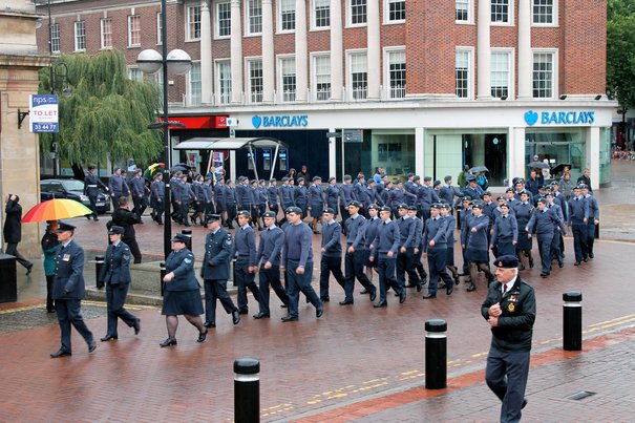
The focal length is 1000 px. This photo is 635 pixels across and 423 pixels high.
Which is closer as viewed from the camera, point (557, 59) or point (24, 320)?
point (24, 320)

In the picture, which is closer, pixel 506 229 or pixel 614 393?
pixel 614 393

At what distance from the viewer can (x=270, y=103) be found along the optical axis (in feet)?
176

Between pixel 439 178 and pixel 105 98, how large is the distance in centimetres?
1620

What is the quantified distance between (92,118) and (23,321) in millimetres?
28750

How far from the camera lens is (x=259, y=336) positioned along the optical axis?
15.8m

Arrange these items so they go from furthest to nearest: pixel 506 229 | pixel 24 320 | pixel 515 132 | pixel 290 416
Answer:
pixel 515 132
pixel 506 229
pixel 24 320
pixel 290 416

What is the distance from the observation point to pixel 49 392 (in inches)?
492

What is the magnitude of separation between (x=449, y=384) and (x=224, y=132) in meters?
44.6

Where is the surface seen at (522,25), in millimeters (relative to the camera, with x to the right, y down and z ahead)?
(9911, -8996, 48625)

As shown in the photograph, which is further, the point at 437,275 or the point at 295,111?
the point at 295,111

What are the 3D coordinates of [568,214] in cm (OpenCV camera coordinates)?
(622, 8, 2491)

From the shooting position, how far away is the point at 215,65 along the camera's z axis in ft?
186

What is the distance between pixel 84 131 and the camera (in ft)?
149

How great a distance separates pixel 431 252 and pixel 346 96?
105 feet

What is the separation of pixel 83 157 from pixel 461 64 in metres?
18.3

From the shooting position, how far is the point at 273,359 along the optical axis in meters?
14.1

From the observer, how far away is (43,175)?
54.1 meters

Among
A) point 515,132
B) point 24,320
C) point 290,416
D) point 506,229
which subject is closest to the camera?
point 290,416

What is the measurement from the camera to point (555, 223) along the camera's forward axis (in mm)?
22594

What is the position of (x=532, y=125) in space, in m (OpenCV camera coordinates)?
(10.23, -4.09, 47.75)

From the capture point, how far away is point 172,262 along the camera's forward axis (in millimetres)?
15047

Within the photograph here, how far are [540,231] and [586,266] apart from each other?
197 cm
